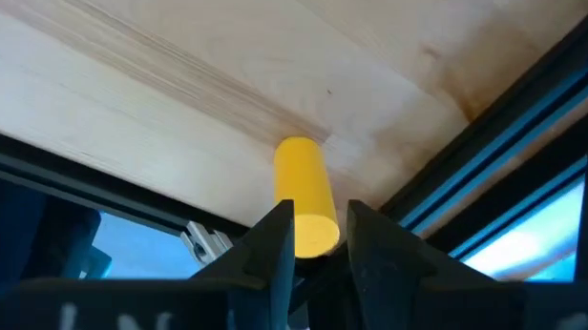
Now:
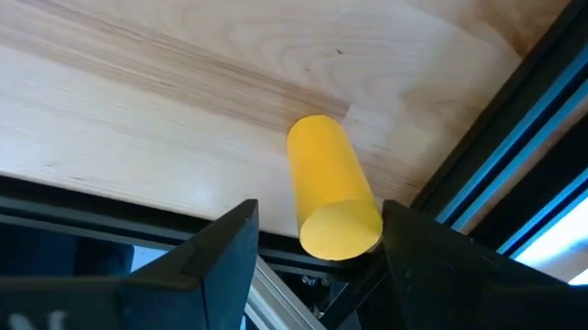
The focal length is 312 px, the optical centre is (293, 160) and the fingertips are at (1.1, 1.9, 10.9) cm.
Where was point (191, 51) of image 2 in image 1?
[206, 68]
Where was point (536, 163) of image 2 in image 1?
[471, 203]
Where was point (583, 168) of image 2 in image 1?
[509, 208]
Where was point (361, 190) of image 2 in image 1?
[327, 206]
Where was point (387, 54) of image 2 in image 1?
[367, 101]
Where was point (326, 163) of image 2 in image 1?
[304, 181]
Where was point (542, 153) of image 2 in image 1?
[475, 196]
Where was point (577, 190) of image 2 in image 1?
[505, 223]
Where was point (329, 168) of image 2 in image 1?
[306, 185]
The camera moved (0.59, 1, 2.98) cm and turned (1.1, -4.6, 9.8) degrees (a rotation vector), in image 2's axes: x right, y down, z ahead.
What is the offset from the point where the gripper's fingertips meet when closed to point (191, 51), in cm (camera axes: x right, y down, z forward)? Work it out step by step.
Match in image 1: (206, 68)
Lens distortion: small
With the camera's turn undone = (206, 68) rotated by (-1.1, 4.6, -9.8) degrees = (219, 90)
Shift in y = 90 - 51 = 39 px
Pixels from centre = 90 - 160 = -70 px
Depth = (focal length * move down - pixels from centre * move ahead) / shift = (312 * 1 - (-70) * 2.98) / 39 = (312 - (-208.6)) / 39 = 520.6 / 39 = 13.3 cm
Right of the camera = (x - centre x) * depth / focal length = (191 - 293) * 13.3 / 312 = -4.3 cm
Down from the camera = (y - centre y) * depth / focal length = (51 - 160) * 13.3 / 312 = -4.6 cm
Offset = (right, down, depth) - fingertips = (-4.3, -4.6, 13.3) - (1.1, 1.9, 10.9) = (-5.4, -6.5, 2.4) cm
Would the fingertips close on that exact spot? no
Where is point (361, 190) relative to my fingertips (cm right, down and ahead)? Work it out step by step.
Match in image 1: (327, 206)
Lens distortion: small, but there's too little parallax to triangulate reliably
Depth by eye ≈ 10.9 cm
Right of the camera = (x - centre x) * depth / focal length = (361 - 293) * 10.9 / 312 = 2.4 cm
Down from the camera = (y - centre y) * depth / focal length = (190 - 160) * 10.9 / 312 = 1.0 cm
Offset = (right, down, depth) - fingertips = (2.4, 1.0, 10.9) - (1.1, 1.9, 10.9) = (1.3, -0.9, 0.0) cm
Would the fingertips close on that exact spot? yes
